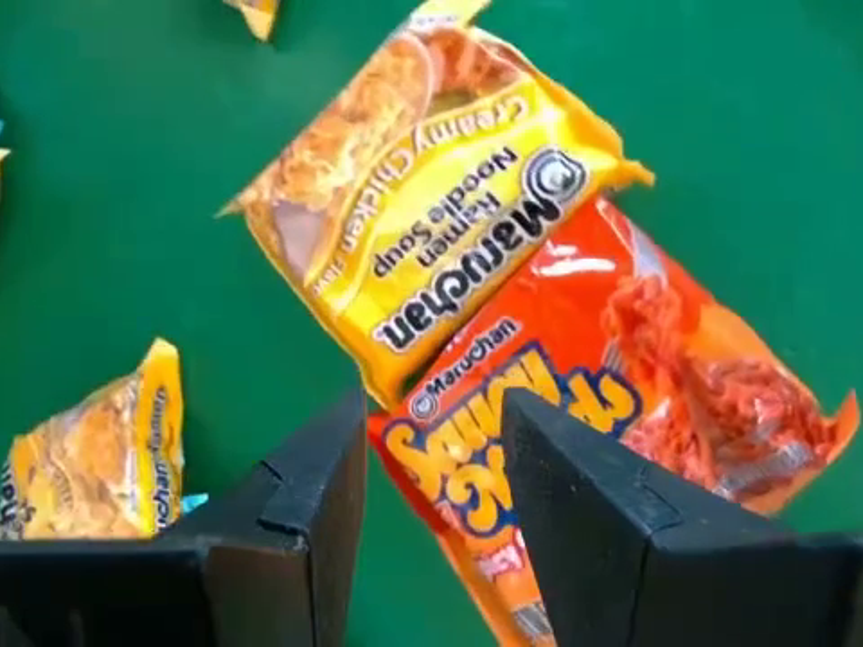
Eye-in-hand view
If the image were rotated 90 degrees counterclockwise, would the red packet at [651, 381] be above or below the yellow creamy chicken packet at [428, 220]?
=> above
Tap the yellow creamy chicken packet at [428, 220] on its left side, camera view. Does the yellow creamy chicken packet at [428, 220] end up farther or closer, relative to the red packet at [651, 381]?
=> closer
